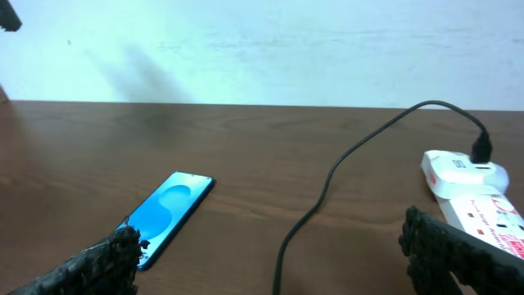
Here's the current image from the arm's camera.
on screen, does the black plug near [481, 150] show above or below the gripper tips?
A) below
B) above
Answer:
B) above
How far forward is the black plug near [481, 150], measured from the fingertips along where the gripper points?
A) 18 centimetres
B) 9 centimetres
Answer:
A) 18 centimetres
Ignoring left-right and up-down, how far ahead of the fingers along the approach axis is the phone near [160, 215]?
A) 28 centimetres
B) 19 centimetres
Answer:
B) 19 centimetres
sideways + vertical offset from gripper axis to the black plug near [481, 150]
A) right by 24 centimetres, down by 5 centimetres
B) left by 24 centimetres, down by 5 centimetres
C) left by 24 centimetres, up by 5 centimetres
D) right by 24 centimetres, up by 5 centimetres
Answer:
A) right by 24 centimetres, down by 5 centimetres
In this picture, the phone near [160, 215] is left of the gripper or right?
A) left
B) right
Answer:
A) left
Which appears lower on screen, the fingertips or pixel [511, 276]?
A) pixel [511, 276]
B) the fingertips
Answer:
A) pixel [511, 276]
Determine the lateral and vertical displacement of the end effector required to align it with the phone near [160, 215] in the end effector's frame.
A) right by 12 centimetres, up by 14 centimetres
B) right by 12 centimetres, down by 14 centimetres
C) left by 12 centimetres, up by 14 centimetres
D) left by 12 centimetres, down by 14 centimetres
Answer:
D) left by 12 centimetres, down by 14 centimetres
